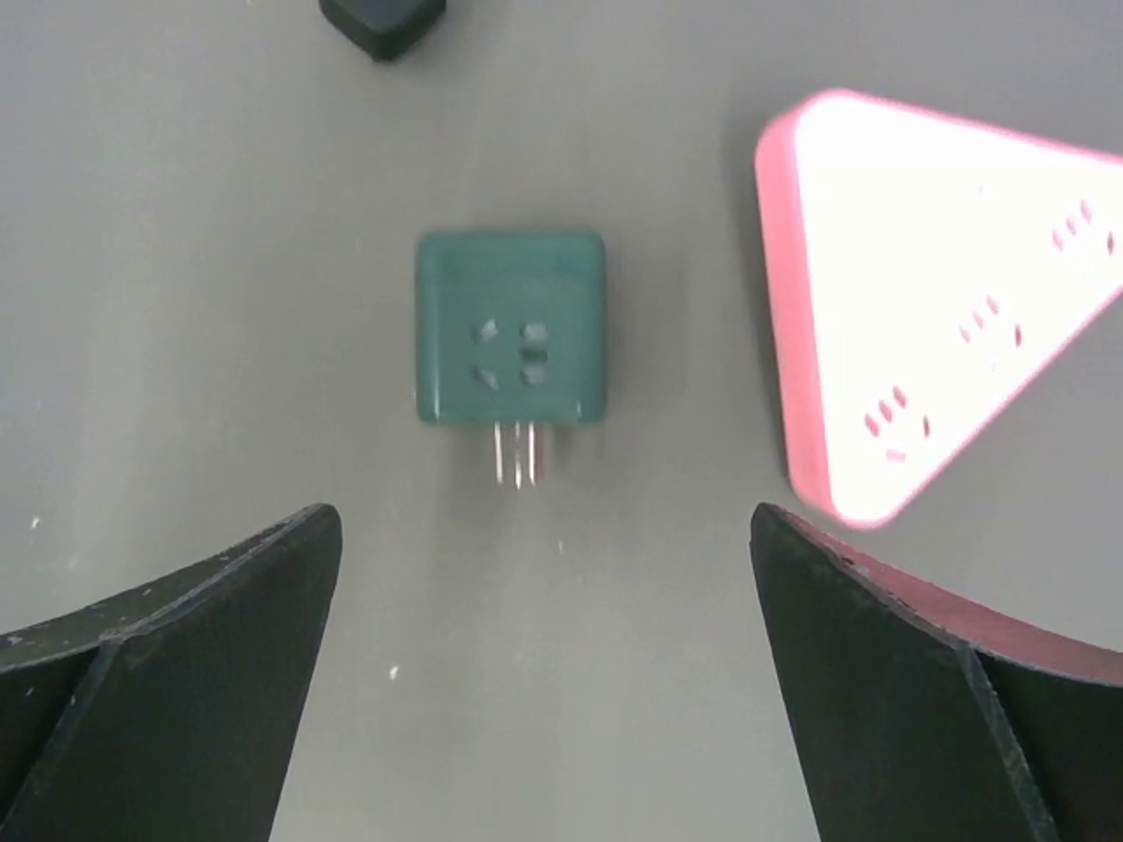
1. Would the plug at (x=509, y=314) make it through a 30 millimetres-wide passage? Return a boolean.
False
2. What's the straight distance from the pink power strip at (x=941, y=253) over to the plug at (x=509, y=314), in mm?
Approx. 136 millimetres.
3. Estimate the distance between the camera and the pink power strip. (in mm)
Approx. 212 millimetres.
